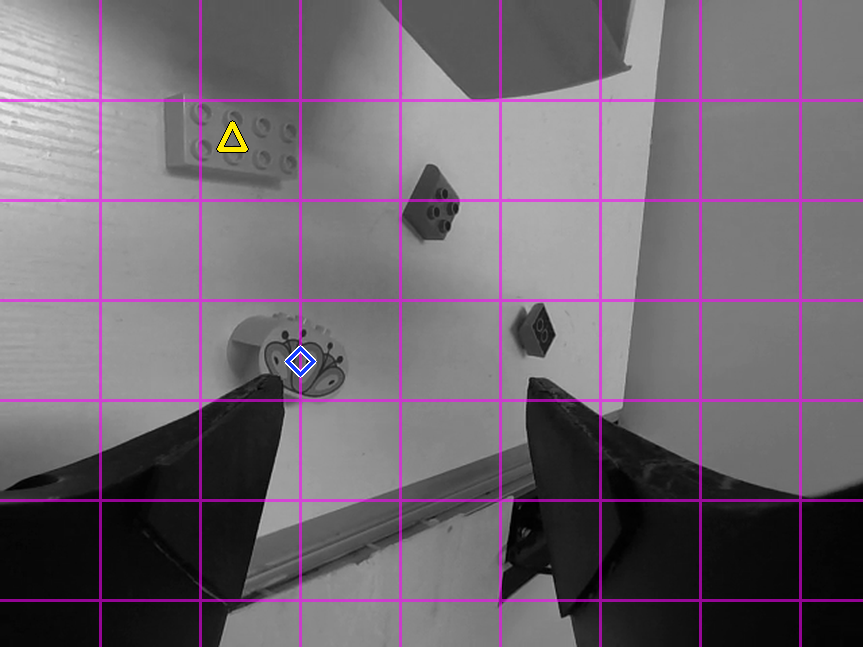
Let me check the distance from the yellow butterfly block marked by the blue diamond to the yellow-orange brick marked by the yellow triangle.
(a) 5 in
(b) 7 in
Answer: a
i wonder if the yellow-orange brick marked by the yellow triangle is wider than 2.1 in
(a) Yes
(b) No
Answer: b
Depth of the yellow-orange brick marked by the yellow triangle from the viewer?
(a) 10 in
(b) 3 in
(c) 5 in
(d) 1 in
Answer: a
